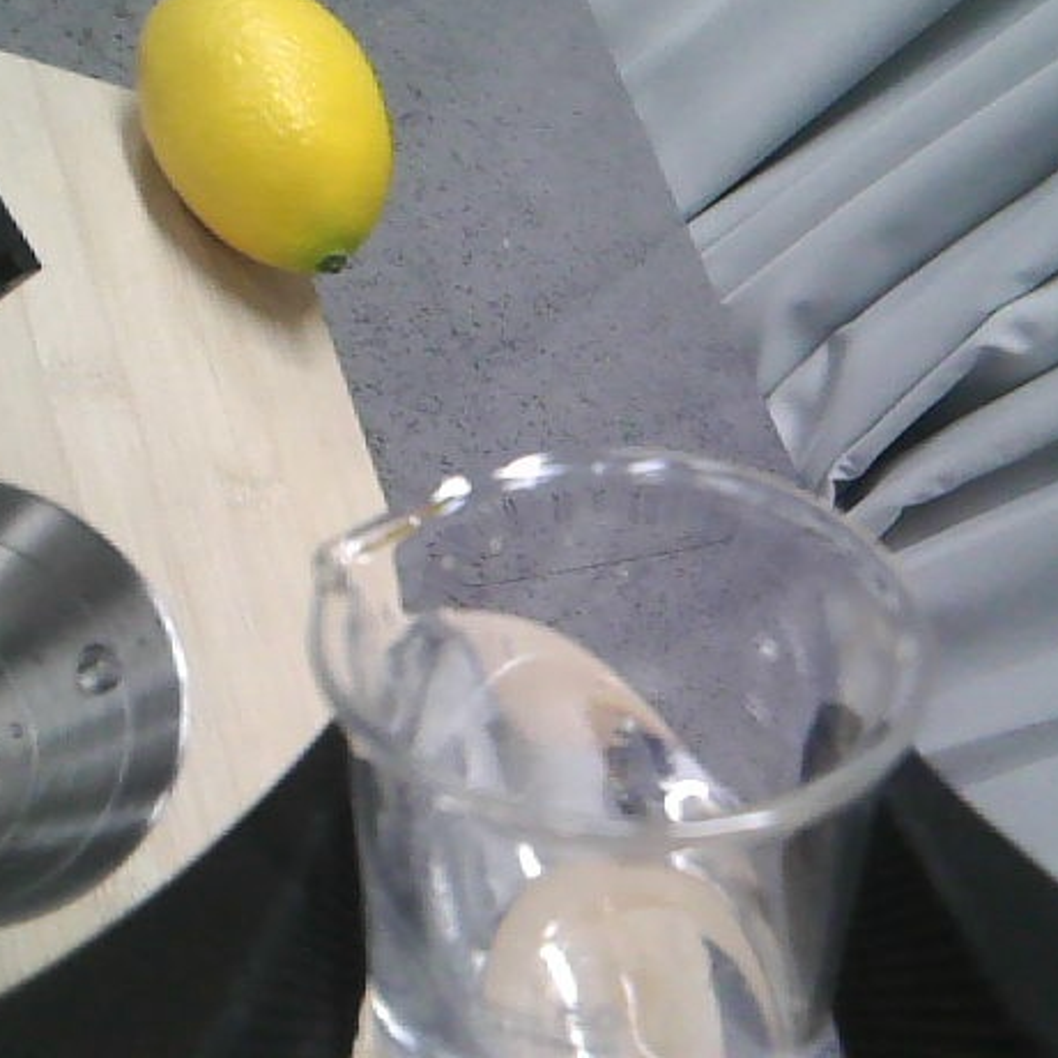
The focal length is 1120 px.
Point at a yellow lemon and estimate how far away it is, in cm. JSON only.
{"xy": [265, 120], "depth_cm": 29.5}
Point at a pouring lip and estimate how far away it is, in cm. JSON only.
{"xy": [796, 806], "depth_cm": 8.5}
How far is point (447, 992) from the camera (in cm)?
9.1
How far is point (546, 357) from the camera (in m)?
0.486
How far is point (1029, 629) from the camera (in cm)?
58.8
